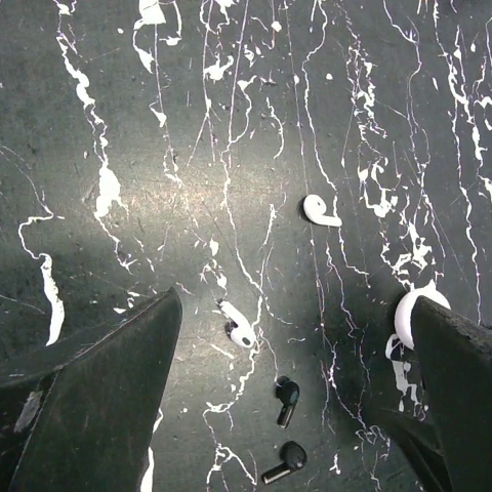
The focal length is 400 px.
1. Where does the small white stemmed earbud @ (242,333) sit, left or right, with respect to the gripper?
left
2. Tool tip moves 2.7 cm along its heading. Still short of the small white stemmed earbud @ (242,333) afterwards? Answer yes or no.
yes
